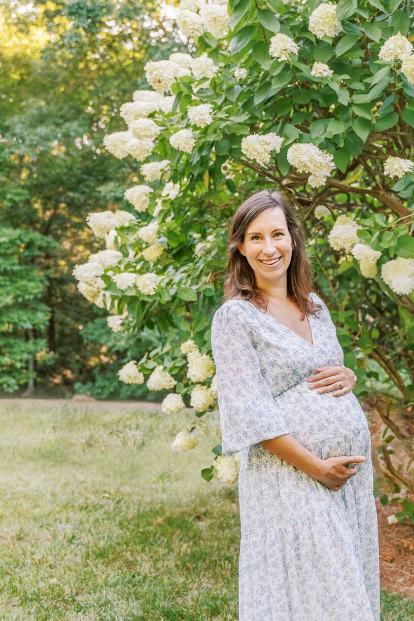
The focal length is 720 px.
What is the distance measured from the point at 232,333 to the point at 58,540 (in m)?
3.20

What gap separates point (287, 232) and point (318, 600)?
1212 millimetres

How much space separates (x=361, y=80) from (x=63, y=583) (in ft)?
10.2

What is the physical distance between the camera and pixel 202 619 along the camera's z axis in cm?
352

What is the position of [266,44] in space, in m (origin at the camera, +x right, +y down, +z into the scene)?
(0.26, -1.17, 3.21)

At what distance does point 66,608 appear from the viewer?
12.1 feet

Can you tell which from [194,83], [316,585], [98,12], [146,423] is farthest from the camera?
[98,12]

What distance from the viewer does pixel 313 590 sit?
2197 millimetres

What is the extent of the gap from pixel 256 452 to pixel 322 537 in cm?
34

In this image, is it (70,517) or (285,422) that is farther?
(70,517)

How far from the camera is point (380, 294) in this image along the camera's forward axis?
4.98 m

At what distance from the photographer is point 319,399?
233 cm

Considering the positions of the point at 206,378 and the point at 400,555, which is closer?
the point at 206,378

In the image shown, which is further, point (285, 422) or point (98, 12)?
point (98, 12)

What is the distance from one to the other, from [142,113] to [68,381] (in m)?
12.4

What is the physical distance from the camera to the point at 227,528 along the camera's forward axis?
524 cm

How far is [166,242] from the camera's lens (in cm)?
408

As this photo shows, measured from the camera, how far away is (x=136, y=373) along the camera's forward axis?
4.17 m

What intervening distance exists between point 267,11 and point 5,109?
38.9 ft

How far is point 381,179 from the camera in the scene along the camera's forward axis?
4054 millimetres

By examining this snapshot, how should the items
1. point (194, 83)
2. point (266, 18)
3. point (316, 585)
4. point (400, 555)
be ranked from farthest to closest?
point (400, 555), point (194, 83), point (266, 18), point (316, 585)

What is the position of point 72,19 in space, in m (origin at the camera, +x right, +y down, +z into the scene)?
(-2.18, -4.73, 12.05)

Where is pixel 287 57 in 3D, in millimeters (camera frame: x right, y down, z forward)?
(344, -1075, 3098)
